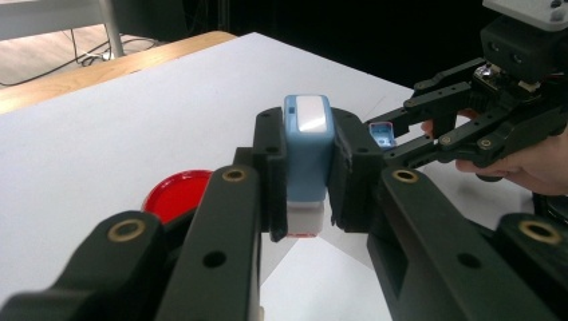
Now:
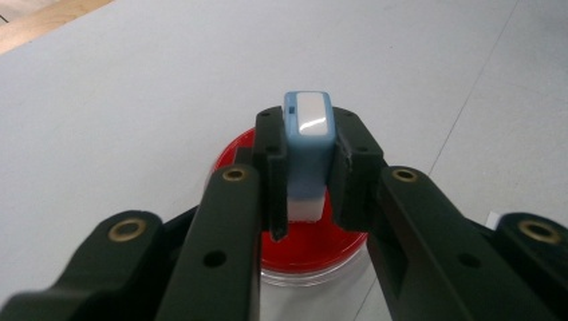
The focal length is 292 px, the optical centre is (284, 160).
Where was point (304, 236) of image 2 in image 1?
hidden
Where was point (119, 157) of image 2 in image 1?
[92, 184]
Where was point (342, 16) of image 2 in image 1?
[257, 113]
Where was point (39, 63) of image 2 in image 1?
[42, 120]
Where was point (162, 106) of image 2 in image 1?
[126, 156]
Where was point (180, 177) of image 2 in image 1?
[129, 199]
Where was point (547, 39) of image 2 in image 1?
hidden
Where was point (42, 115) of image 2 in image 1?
[40, 154]
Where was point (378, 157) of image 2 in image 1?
on the gripper
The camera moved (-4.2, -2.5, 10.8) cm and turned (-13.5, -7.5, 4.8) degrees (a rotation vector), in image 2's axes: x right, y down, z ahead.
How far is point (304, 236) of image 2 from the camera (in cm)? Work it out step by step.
In image 1: hidden, so can't triangulate
Depth by eye ≈ 11.5 cm
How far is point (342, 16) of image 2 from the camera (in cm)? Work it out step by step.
In image 1: (257, 113)
Lens distortion: small
With the camera's turn undone = (257, 113) rotated by (13.5, 7.5, -4.8) degrees = (288, 40)
Shift in x = 288 − 342 = -54 px
Pixels from centre = 288 − 284 = 4 px
Depth = (focal length × move right − pixels from centre × move ahead) / shift = (292 × (-4.2) − 4 × 10.8) / (-54) = (-1226.4 − 43.2) / (-54) = -1269.6 / (-54) = 23.5 cm
